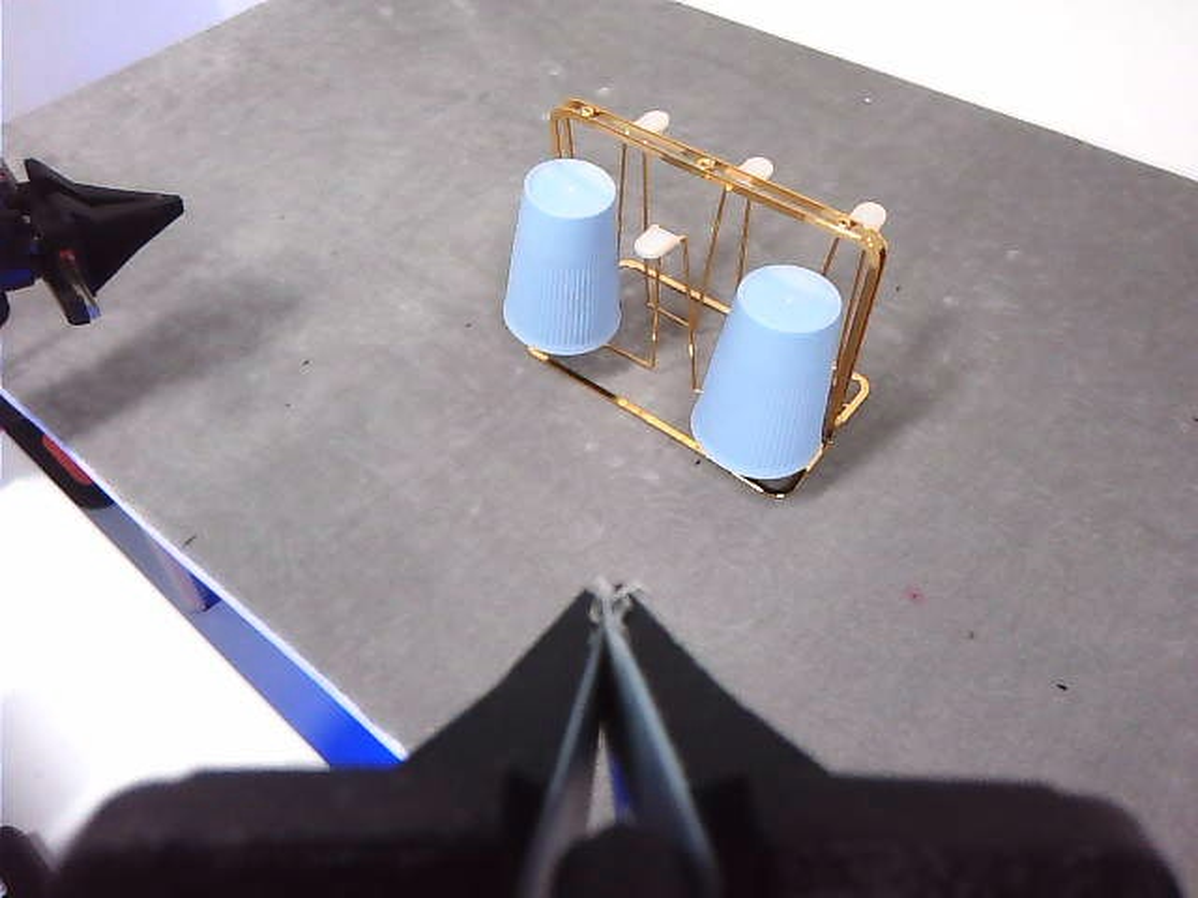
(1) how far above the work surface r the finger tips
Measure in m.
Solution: around 0.336 m
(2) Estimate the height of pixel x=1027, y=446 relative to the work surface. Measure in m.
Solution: around 0.000 m
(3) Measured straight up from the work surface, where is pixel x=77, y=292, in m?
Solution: around 0.104 m
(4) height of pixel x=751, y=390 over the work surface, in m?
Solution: around 0.102 m
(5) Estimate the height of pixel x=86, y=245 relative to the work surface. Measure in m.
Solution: around 0.123 m
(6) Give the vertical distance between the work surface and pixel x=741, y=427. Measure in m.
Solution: around 0.075 m
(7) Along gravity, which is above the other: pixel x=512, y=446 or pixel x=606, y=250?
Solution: pixel x=606, y=250
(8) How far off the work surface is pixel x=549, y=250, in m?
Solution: around 0.130 m
